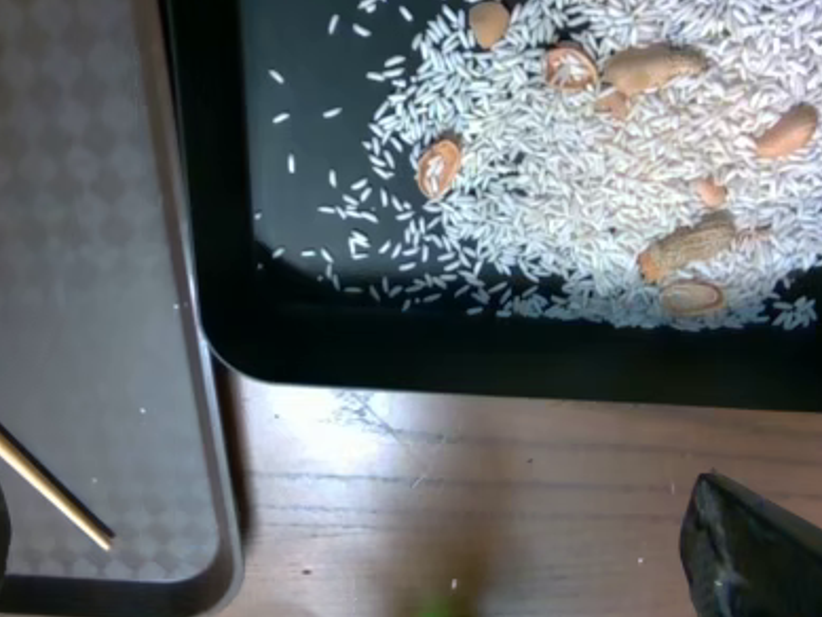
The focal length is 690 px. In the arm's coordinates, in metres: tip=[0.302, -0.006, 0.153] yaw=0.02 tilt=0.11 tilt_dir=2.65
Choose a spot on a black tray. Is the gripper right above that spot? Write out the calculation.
Black tray: pixel (296, 334)
Spot straight below the gripper: (382, 211)
Error right in the picture ≈ -0.030 m
Error up in the picture ≈ -0.045 m
Picture right, in the arm's axes = (cos(yaw), sin(yaw)) = (cos(0.02), sin(0.02)) = (1.000, 0.020)
Picture up, in the arm's axes = (-sin(yaw), cos(yaw)) = (-0.020, 1.000)
Move = error right × picture right + error up × picture up = -0.030 × (1.000, 0.020) + (-0.045) × (-0.020, 1.000) = (-0.029, -0.046) m
New position = tip + move = (0.302, -0.006) + (-0.029, -0.046) = (0.273, -0.052) m
Distance to move = √((-0.029)² + (-0.046)²) = 0.054 m
Lined up (within 0.02 m)? 0.054 ≥ 0.02, so no
